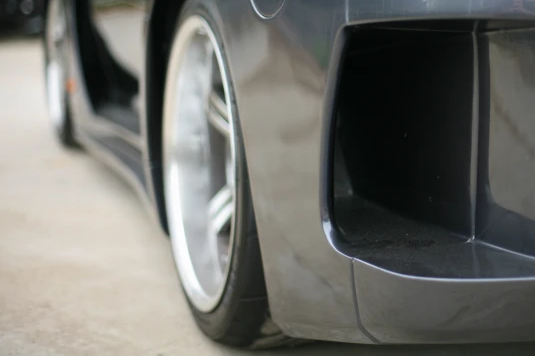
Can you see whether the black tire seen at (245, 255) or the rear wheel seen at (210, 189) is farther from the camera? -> the rear wheel
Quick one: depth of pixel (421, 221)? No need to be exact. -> 7 ft
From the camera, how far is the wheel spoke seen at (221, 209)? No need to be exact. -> 9 ft
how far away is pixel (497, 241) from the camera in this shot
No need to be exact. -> 7 ft
